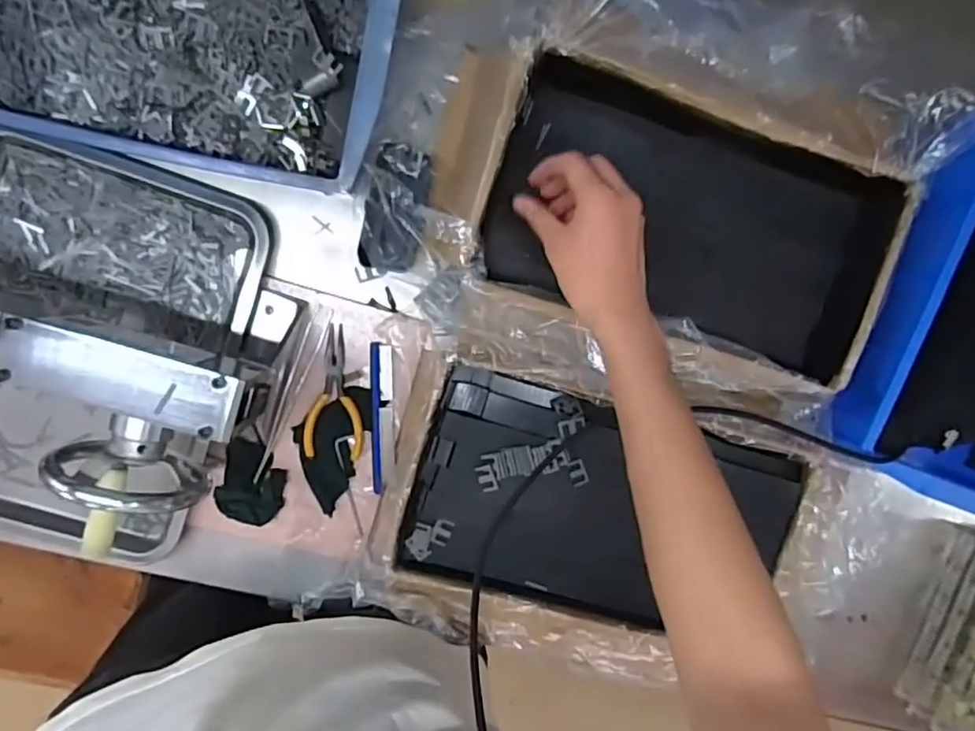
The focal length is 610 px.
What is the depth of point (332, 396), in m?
0.56
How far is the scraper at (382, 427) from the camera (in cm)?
57.9
